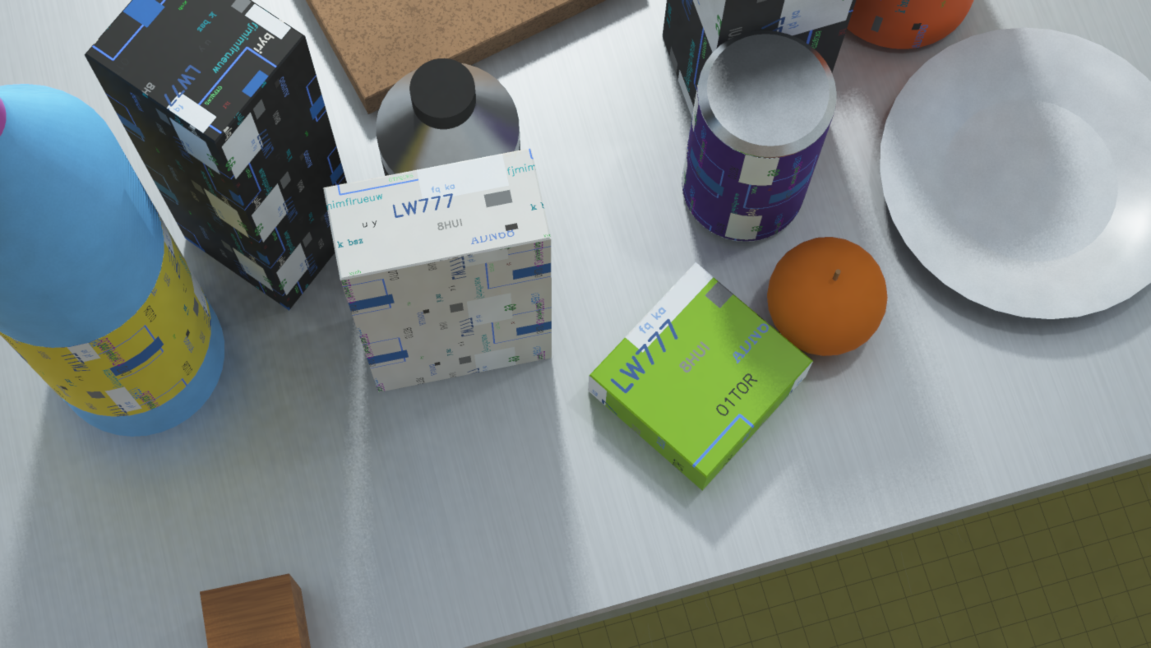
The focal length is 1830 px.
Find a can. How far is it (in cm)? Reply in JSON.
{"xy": [756, 134], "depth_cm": 85.7}
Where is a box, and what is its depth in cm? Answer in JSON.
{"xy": [699, 375], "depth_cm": 91.6}
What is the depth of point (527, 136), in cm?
98.7
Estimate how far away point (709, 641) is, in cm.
175.9
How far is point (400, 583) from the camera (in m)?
0.91
